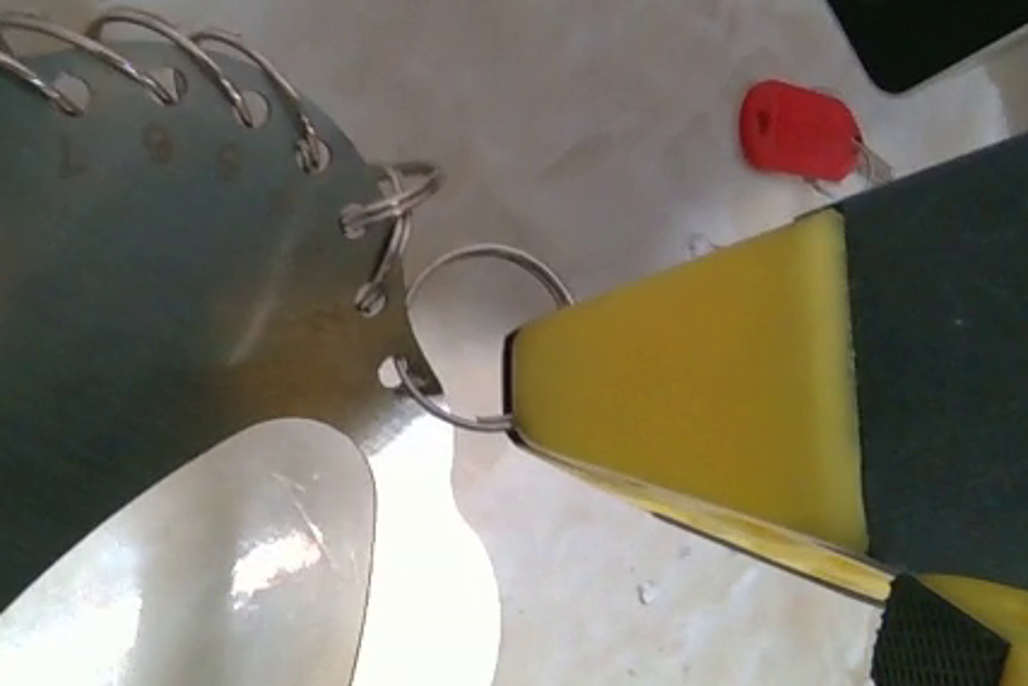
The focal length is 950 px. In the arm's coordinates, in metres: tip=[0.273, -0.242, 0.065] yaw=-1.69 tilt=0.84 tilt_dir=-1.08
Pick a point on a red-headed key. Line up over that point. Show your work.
Red-headed key: pixel (798, 131)
Spot straight below the gripper: (162, 510)
Offset right in the picture ≈ 0.170 m
Offset up in the picture ≈ 0.068 m
Picture right, in the arm's axes = (cos(yaw), sin(yaw)) = (cos(-1.69), sin(-1.69)) = (-0.119, -0.993)
Picture up, in the arm's axes = (-sin(yaw), cos(yaw)) = (0.993, -0.119)
Move = offset right · picture right + offset up · picture up = 0.170 · (-0.119, -0.993) + 0.068 · (0.993, -0.119) = (0.047, -0.177) m
Goal = tip + move = (0.273, -0.242) + (0.047, -0.177) = (0.320, -0.419) m
Distance to move = √(0.047² + (-0.177)²) = 0.183 m
Lined up to begin with (within 0.02 m)? 0.183 ≥ 0.02, so no
